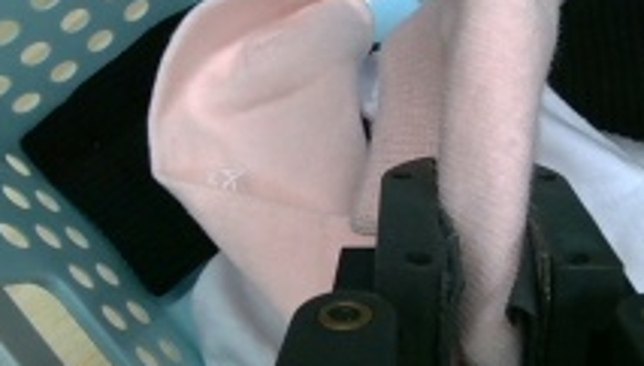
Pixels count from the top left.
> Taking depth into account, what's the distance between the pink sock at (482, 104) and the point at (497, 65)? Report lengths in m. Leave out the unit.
0.006
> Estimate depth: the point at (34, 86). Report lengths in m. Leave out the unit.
0.217
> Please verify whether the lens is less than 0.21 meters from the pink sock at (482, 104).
yes
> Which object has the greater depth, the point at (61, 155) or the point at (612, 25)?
point at (61, 155)
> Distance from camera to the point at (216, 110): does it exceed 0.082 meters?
yes
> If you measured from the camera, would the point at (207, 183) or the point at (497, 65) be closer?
point at (497, 65)
